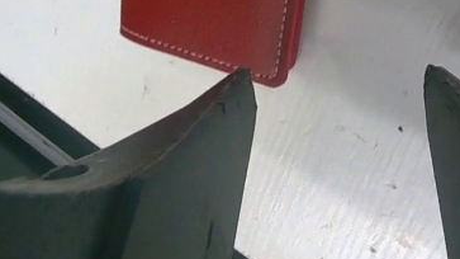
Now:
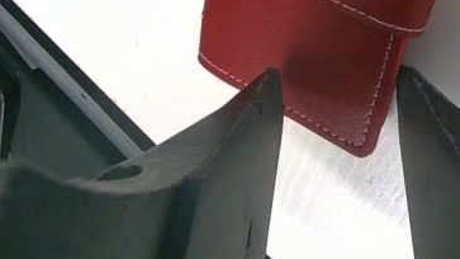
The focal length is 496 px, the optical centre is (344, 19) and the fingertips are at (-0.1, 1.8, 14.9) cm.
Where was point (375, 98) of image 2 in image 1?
[282, 31]
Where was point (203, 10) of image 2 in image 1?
out of view
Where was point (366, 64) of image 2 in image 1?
[272, 2]
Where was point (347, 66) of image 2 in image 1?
[257, 6]
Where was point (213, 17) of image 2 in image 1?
out of view
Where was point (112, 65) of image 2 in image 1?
[28, 59]
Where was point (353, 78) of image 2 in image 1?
[262, 16]
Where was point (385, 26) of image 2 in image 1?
out of view
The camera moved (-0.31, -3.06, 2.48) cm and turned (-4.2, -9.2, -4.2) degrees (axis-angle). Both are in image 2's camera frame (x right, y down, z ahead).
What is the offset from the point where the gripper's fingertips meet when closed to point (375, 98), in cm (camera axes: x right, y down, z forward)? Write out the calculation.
Match in image 1: (282, 31)
Lens distortion: small
With the camera's turn undone = (282, 31) rotated by (4.2, 9.2, 4.2) degrees = (363, -7)
Parallax in y = -7 − 98 = -105 px
Pixels from centre = -7 − 19 = -26 px
Depth = (focal length × move down − pixels from centre × move ahead) / parallax = (496 × (-3.06) − (-26) × 2.48) / (-105) = (-1517.76 − (-64.48)) / (-105) = -1453.28 / (-105) = 13.8 cm
Right of the camera = (x − centre x) × depth / focal length = (375 − 344) × 13.8 / 496 = 0.9 cm
Down from the camera = (y − centre y) × depth / focal length = (98 − 19) × 13.8 / 496 = 2.2 cm
From the fingertips = (right, down, depth) − fingertips = (0.9, 2.2, 13.8) − (-0.1, 1.8, 14.9) = (1.0, 0.4, -1.1) cm
Between the fingers? yes
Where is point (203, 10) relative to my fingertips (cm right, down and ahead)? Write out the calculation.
Match in image 1: out of view, so can't triangulate
Estimated depth ≈ 17.6 cm
Right of the camera = (x − centre x) × depth / focal length = (203 − 344) × 17.6 / 496 = -5.0 cm
Down from the camera = (y − centre y) × depth / focal length = (10 − 19) × 17.6 / 496 = -0.3 cm
From the fingertips = (right, down, depth) − fingertips = (-5.0, -0.3, 17.6) − (-0.1, 1.8, 14.9) = (-4.9, -2.1, 2.7) cm
Between the fingers? no
